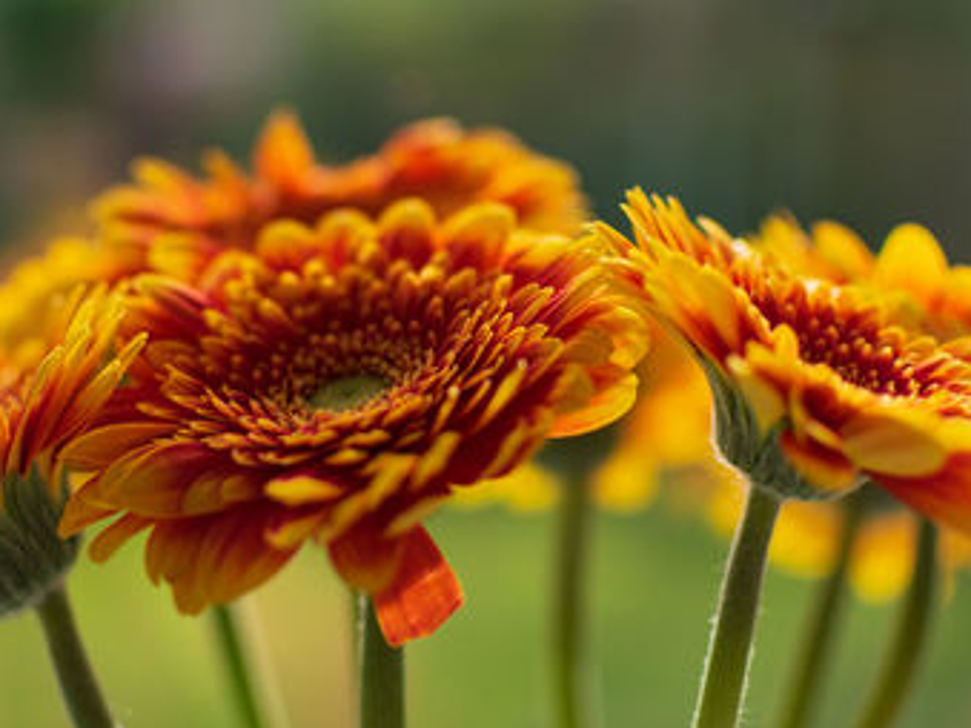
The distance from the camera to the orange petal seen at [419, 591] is 30 cm.
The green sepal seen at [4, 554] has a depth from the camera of 33 cm.
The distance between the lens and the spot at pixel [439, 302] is 34 cm.
